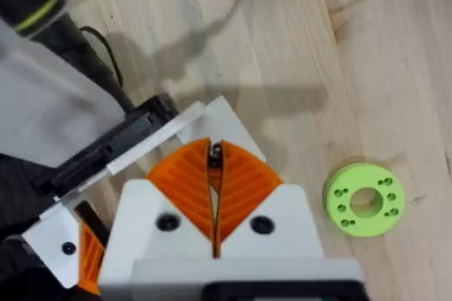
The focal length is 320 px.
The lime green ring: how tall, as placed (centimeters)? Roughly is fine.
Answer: 2 cm
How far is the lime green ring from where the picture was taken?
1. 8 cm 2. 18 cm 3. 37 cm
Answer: 3.
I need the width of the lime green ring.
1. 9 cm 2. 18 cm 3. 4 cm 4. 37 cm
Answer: 1.
